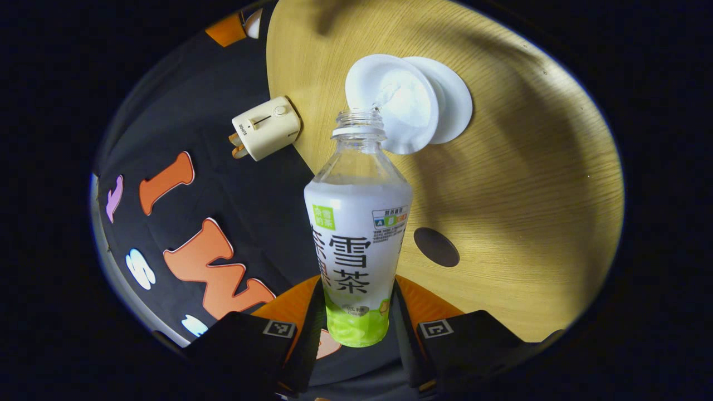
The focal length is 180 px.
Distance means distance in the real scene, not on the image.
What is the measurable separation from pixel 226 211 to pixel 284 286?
12.25 inches

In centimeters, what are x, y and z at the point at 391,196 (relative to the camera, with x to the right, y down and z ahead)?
(1.6, -0.3, 7.5)

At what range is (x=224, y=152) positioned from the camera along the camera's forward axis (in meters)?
0.42

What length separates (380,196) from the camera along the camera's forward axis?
0.07 metres

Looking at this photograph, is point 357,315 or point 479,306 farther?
point 479,306

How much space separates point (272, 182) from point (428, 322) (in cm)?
56.0

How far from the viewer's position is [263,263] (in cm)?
46.2

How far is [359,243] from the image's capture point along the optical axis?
7.9cm

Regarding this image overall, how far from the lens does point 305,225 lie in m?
0.56

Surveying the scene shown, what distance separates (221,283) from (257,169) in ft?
1.42

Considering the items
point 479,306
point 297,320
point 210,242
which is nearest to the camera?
point 297,320

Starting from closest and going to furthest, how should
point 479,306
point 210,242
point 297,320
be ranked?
point 297,320 < point 479,306 < point 210,242

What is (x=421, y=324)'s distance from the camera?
65 mm

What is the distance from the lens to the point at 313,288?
0.11 m

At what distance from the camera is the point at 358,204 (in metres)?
0.07

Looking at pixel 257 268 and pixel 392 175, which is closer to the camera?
pixel 392 175

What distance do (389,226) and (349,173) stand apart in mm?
33

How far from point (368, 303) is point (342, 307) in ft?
0.06

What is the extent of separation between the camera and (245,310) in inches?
15.58

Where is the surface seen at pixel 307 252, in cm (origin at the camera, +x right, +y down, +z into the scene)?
(-15.1, 17.9, 52.8)

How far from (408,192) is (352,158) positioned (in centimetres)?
3.3

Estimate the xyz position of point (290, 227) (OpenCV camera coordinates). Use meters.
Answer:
(-0.205, 0.090, 0.534)

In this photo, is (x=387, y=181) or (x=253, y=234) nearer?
(x=387, y=181)
